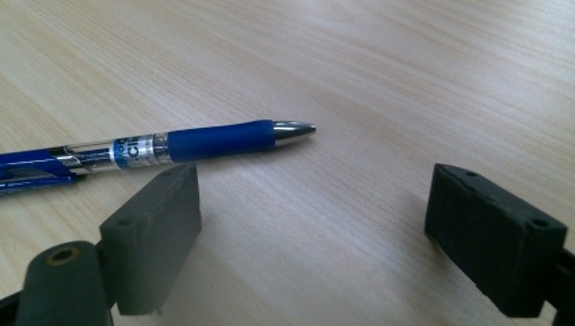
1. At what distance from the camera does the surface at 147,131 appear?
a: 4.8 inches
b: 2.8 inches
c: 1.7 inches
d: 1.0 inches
a
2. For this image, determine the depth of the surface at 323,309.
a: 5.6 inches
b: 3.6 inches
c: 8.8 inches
b
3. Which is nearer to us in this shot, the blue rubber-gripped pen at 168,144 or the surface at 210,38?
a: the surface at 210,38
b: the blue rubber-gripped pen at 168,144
b
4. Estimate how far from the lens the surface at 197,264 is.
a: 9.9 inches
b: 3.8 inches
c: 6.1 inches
b
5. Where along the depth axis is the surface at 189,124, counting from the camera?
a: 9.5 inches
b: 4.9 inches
b
